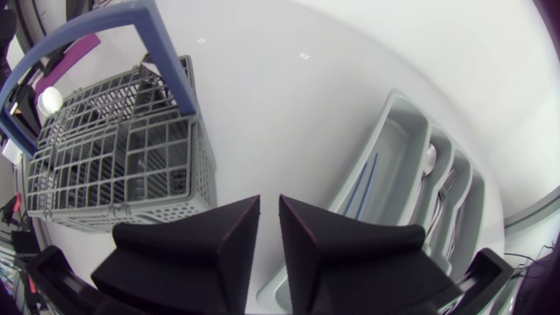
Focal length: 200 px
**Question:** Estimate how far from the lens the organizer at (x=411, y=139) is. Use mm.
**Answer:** 281 millimetres

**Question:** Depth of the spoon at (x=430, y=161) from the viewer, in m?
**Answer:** 0.257 metres

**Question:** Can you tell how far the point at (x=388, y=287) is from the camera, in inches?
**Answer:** 1.2 inches

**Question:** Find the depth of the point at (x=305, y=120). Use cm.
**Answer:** 29.7 centimetres

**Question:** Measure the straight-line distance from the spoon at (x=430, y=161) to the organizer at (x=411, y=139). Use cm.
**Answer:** 5.1 centimetres

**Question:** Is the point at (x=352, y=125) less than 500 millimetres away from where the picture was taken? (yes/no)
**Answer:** yes

